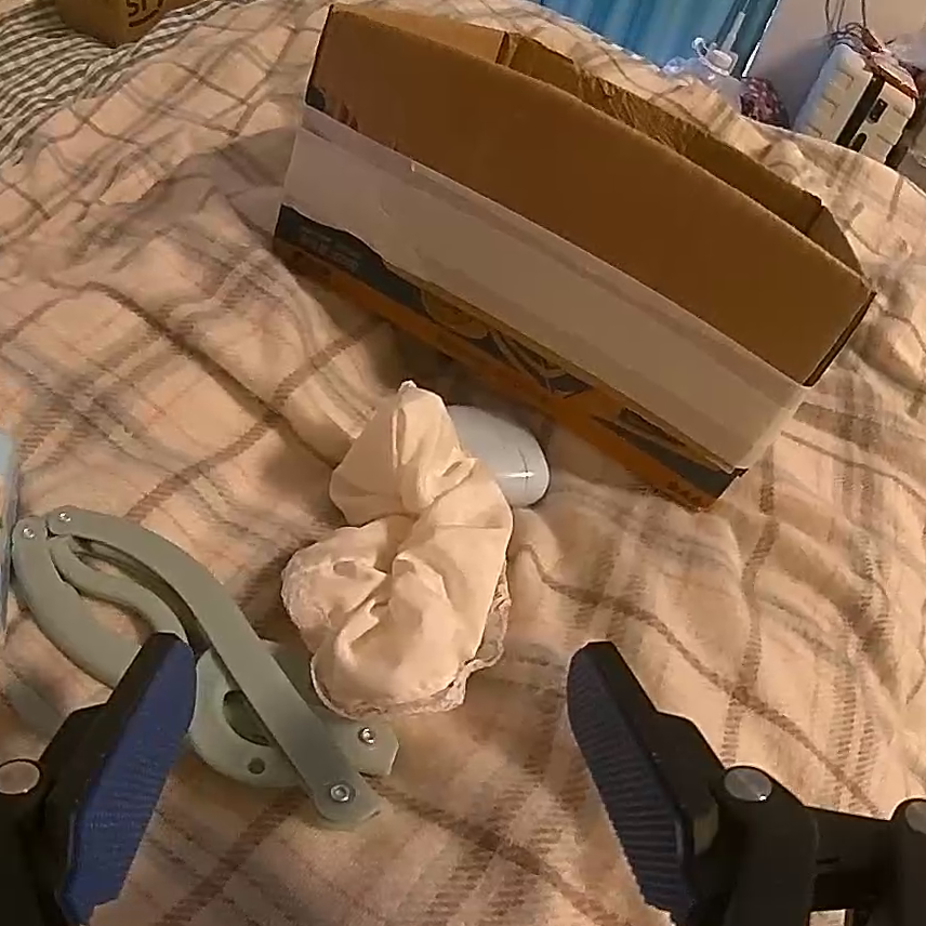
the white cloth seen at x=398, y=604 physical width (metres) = 0.054
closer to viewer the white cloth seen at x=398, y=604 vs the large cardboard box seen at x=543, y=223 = white cloth
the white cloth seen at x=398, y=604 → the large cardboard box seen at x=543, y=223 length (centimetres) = 13.1
